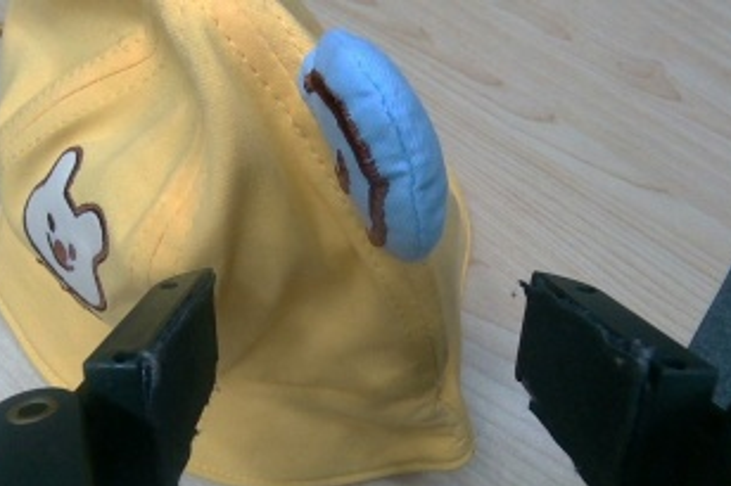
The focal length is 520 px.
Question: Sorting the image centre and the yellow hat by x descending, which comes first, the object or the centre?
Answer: The centre

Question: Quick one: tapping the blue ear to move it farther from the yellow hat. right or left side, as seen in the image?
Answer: Left

